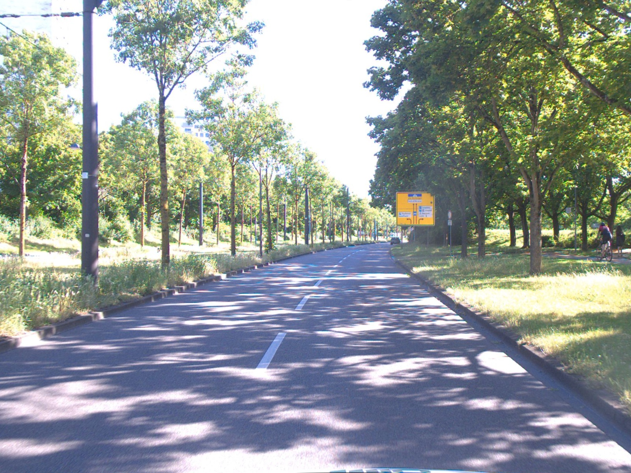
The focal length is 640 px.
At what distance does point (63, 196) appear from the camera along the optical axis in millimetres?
56084

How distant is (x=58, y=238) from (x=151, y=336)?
4971 cm

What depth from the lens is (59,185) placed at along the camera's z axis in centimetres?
5217

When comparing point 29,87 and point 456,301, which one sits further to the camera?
point 29,87

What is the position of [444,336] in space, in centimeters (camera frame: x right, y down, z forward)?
(197, 145, 964)

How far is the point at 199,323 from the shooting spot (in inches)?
431

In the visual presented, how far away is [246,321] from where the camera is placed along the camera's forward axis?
11.2 meters

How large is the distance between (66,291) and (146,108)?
3537cm

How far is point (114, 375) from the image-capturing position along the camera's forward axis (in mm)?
6819

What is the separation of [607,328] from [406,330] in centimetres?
297

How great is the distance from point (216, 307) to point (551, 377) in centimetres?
785

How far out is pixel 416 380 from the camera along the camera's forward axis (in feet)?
22.1

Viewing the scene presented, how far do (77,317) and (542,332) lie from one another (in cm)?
725

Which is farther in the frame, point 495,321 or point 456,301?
point 456,301

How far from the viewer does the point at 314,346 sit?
28.5 feet

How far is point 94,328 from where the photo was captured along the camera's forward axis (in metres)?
10.3

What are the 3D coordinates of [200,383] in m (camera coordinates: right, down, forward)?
(-1.17, 1.43, 6.59)

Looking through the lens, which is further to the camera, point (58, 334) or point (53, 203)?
point (53, 203)

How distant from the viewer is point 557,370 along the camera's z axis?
6.85 m

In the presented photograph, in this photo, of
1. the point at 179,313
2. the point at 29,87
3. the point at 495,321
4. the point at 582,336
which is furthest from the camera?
the point at 29,87

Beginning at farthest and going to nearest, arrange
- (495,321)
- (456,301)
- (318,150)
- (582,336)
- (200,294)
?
(318,150) → (200,294) → (456,301) → (495,321) → (582,336)

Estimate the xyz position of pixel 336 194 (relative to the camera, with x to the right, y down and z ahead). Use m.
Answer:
(2.43, -4.59, 72.28)

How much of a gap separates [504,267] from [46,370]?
1899cm
